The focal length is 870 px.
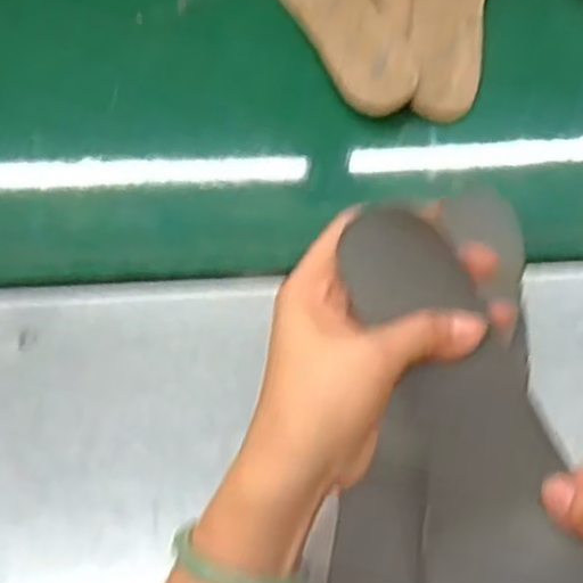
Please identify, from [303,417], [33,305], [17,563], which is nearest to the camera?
[303,417]

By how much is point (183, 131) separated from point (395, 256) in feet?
0.99

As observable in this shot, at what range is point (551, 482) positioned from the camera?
1.349 feet

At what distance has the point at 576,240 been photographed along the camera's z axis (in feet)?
1.79

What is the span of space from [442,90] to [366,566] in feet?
1.09

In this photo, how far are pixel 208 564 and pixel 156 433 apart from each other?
162 millimetres

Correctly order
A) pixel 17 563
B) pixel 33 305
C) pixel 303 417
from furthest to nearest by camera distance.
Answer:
pixel 33 305, pixel 17 563, pixel 303 417

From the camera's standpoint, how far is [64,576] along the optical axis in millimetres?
510

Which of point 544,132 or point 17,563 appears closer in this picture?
point 17,563

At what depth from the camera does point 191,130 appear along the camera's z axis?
0.65 metres

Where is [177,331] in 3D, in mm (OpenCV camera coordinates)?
(-69, 24, 545)

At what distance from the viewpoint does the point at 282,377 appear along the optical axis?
0.38 m

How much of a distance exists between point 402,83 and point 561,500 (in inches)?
12.57

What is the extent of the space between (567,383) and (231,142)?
297 millimetres

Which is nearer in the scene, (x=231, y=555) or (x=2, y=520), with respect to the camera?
(x=231, y=555)

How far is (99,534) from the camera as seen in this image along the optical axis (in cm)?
51.4

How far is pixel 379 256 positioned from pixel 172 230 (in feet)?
0.85

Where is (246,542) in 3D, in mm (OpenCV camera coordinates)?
(-18, 103, 375)

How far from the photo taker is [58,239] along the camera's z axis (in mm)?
619

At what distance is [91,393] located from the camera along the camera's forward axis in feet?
1.76

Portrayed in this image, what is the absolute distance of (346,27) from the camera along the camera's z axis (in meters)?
0.64

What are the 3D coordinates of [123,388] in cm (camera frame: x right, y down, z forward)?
(-9.9, 5.7, 53.6)

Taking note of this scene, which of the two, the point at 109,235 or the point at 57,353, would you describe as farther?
the point at 109,235
